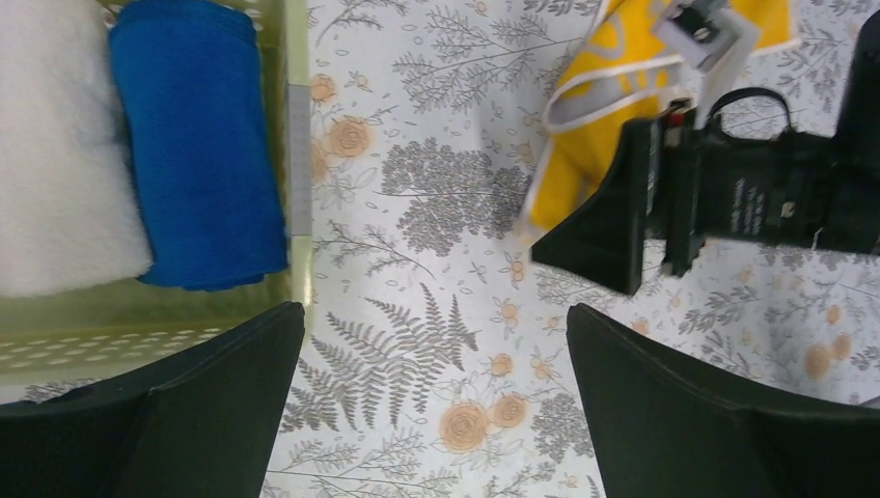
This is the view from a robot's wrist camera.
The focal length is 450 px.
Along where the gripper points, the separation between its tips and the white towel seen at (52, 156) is 9 centimeters.
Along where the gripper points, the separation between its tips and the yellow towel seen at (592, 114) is 24 centimeters.
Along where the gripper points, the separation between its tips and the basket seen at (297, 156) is 11 centimeters.
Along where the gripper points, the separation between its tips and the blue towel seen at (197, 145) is 11 centimeters.
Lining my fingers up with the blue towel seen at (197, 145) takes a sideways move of 13 centimeters left.
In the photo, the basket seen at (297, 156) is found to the left of the gripper.
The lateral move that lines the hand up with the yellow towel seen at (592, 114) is 13 centimeters right.
